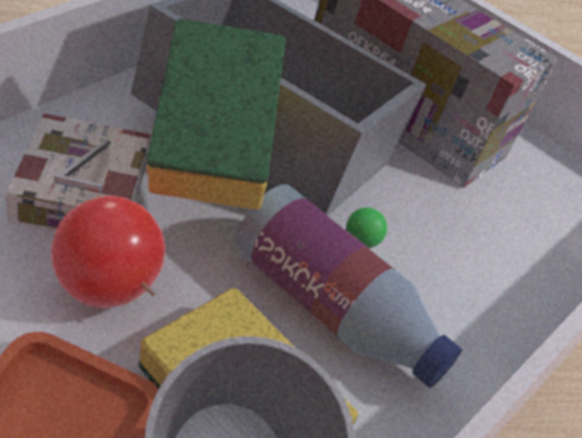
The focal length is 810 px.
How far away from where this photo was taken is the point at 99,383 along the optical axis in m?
0.444

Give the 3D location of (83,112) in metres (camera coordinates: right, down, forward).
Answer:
(-0.155, -0.079, 0.604)

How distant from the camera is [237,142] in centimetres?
47.3

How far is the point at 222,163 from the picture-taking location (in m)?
0.465

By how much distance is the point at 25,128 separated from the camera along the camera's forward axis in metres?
0.580

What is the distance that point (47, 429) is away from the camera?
41.9cm

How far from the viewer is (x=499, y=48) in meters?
0.593

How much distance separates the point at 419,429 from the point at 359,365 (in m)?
0.052

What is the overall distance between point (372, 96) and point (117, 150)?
0.193 metres

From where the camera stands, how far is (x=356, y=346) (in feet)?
1.553

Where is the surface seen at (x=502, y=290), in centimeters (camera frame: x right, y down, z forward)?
(14.5, 4.9, 56.0)

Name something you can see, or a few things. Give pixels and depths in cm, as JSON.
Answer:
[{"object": "hex key", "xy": [76, 166], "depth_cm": 49.4}, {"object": "bin", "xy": [315, 66], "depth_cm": 61.9}, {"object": "tray", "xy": [47, 432], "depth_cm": 41.8}]

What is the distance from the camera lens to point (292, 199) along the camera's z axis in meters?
0.504
